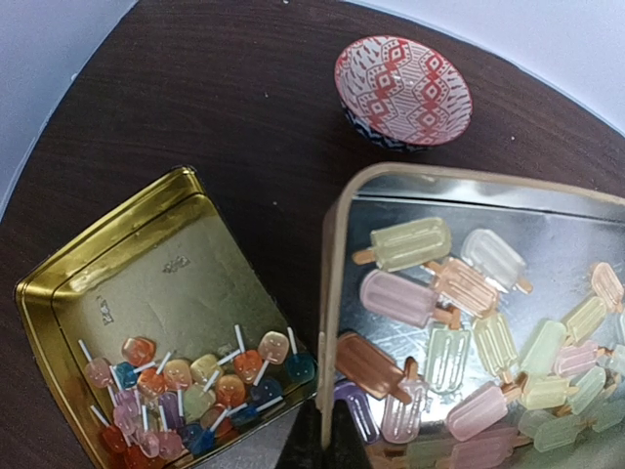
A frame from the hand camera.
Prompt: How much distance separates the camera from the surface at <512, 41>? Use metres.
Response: 0.335 metres

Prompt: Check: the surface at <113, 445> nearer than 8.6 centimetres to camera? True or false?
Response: false

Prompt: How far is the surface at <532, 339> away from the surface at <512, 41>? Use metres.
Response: 0.418 metres

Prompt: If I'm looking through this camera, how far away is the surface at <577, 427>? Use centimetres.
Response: 11.3 centimetres

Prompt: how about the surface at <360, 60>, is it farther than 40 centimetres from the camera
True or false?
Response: false

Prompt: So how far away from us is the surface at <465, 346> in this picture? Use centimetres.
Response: 11.7 centimetres

